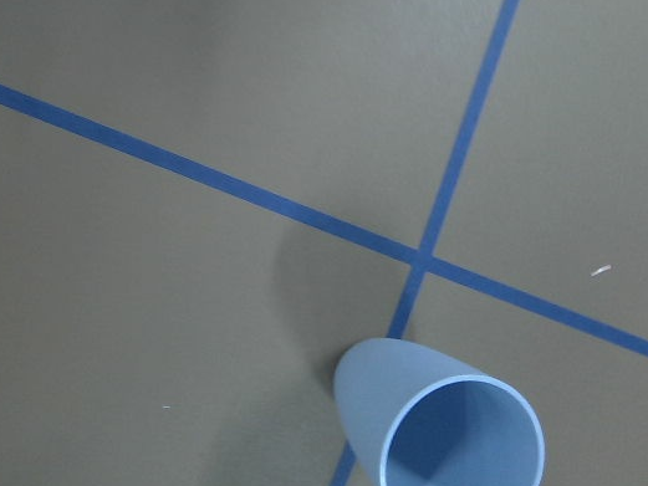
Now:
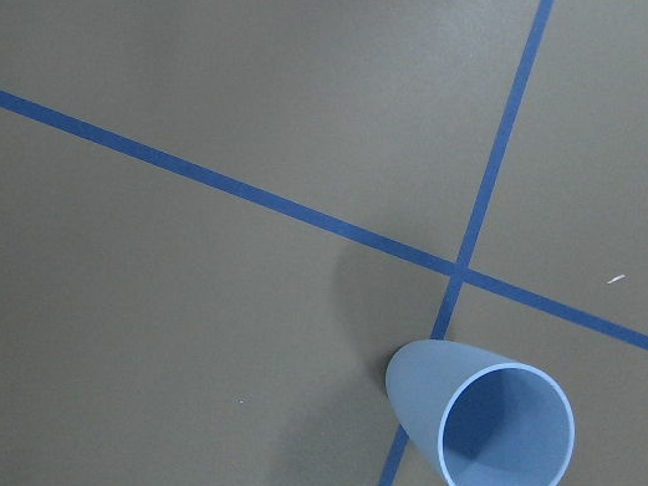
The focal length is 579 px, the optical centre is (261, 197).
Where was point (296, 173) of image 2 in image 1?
[232, 141]
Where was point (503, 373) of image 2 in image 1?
[463, 385]
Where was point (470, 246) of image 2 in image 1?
[435, 230]
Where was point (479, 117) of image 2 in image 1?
[450, 80]
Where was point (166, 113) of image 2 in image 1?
[75, 67]
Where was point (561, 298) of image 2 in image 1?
[538, 292]
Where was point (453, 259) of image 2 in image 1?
[415, 245]
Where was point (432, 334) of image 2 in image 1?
[389, 330]
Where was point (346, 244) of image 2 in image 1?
[290, 225]
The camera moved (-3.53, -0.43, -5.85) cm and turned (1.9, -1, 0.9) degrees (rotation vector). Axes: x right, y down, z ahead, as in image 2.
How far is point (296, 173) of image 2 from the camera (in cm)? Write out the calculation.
Same point in image 1: (232, 141)
Lens distortion: small
Without the rotation = (232, 141) rotated by (-1.9, 1, -0.9) degrees = (241, 161)
Disparity in x = 241 - 296 = -55 px
Pixels from centre = 241 - 261 = -20 px
Depth = (focal length * move right - pixels from centre * move ahead) / disparity = (579 * (-3.53) - (-20) * (-5.85)) / (-55) = (-2043.87 - 117) / (-55) = -2160.87 / (-55) = 39.3 cm
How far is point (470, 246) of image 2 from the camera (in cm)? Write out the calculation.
Same point in image 1: (435, 230)
Lens distortion: small
Without the rotation = (435, 230) rotated by (-1.9, 1, -0.9) degrees = (447, 247)
Disparity in x = 447 - 470 = -23 px
Pixels from centre = 447 - 261 = 186 px
Depth = (focal length * move right - pixels from centre * move ahead) / disparity = (579 * (-3.53) - 186 * (-5.85)) / (-23) = (-2043.87 - (-1088.1)) / (-23) = -955.77 / (-23) = 41.6 cm
